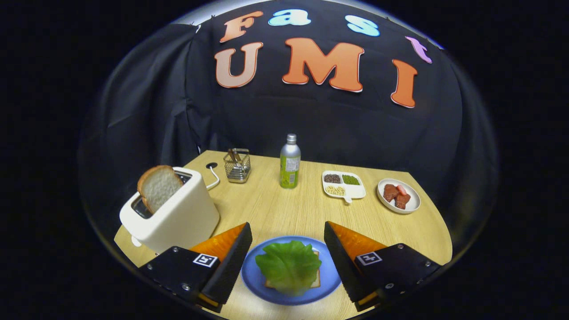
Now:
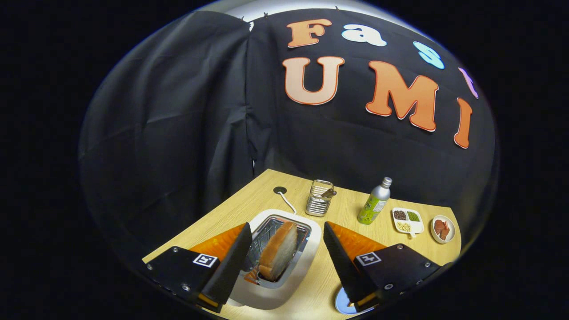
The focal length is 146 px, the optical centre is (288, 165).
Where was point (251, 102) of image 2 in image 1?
[191, 94]
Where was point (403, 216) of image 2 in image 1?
[337, 179]
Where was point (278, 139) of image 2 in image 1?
[216, 123]
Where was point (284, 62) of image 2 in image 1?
[216, 55]
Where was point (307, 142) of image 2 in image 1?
[238, 121]
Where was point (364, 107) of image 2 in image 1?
[281, 79]
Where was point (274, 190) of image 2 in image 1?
[206, 166]
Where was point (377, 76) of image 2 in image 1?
[292, 50]
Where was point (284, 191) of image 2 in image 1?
[215, 165]
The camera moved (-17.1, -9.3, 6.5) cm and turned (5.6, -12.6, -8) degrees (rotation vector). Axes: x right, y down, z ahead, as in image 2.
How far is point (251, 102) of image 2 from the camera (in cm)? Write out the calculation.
Same point in image 1: (191, 94)
Lens distortion: too large to triangulate
Depth by eye ≈ 76.8 cm
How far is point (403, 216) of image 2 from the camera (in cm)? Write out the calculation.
Same point in image 1: (337, 179)
Lens distortion: too large to triangulate
Depth by eye ≈ 40.2 cm
